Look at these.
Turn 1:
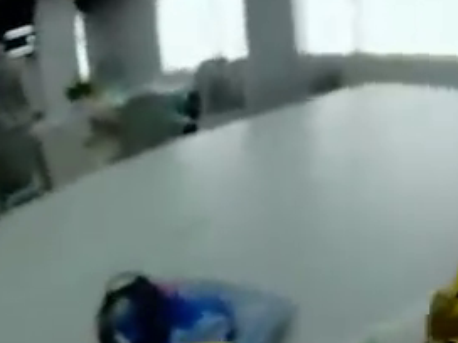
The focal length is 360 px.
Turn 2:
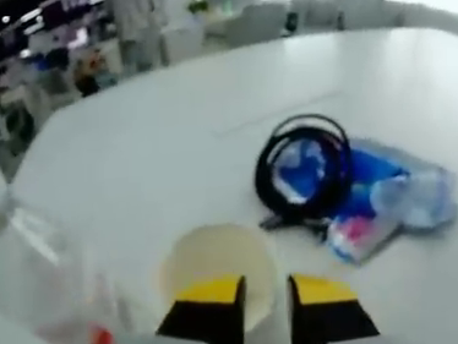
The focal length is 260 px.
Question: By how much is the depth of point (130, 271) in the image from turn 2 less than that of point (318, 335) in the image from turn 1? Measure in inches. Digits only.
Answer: 4

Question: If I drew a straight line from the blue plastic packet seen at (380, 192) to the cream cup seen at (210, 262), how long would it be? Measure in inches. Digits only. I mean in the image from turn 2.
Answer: 6

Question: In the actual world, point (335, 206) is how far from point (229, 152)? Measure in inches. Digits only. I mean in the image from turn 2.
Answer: 7

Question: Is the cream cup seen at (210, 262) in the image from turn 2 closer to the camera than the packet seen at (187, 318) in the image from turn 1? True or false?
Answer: true

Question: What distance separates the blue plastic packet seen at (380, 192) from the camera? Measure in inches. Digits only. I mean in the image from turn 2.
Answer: 7

